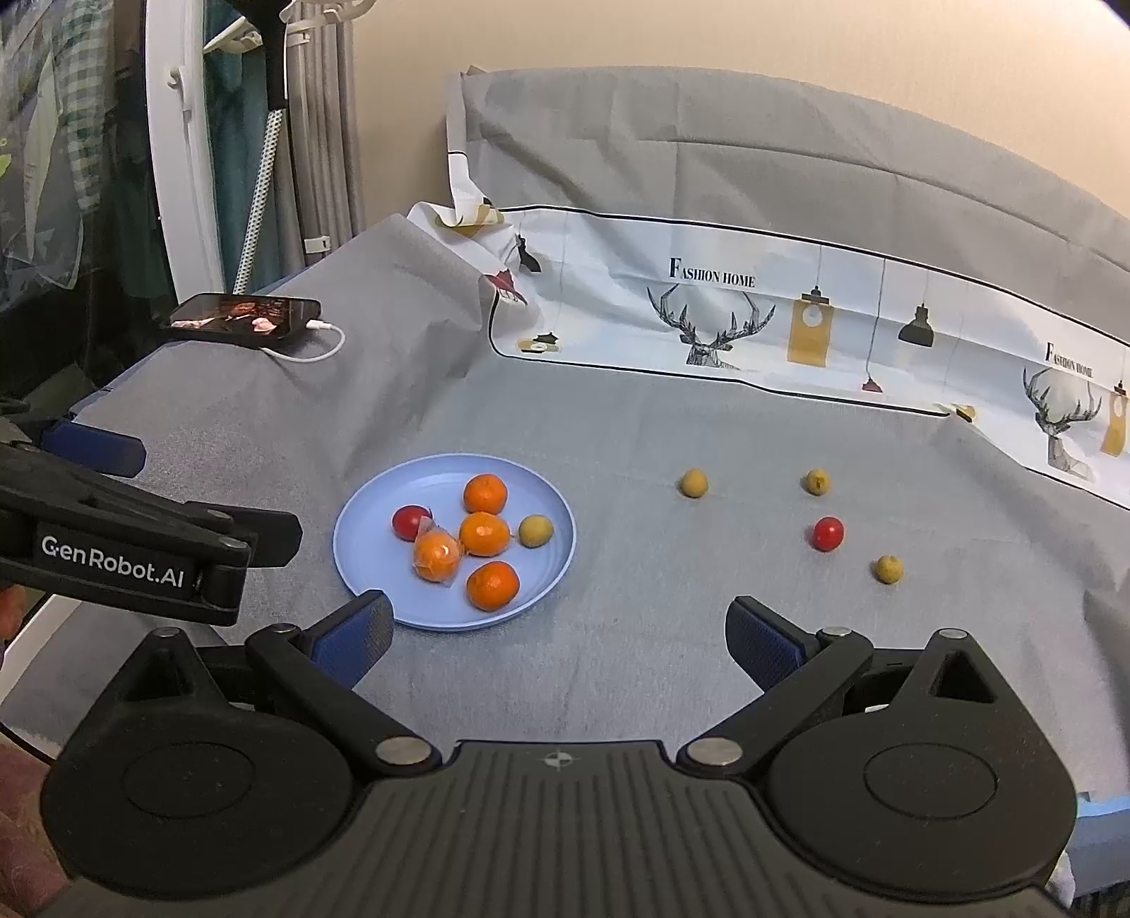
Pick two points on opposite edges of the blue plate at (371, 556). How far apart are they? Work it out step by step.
True size ≈ 19.9 cm
Edges: (332, 542), (575, 542)
Size in the image = 575 − 332 = 243 px
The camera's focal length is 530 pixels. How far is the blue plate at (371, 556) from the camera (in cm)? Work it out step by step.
Distance = focal length × true size / size in the image = 530 × 19.9 / 243 = 43.4 cm
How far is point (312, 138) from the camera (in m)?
0.756
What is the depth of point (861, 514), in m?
0.484
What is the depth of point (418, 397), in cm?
55.7
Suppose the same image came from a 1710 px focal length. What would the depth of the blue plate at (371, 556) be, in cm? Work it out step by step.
Distance = focal length × true size / size in the image = 1710 × 19.9 / 243 = 140.0 cm
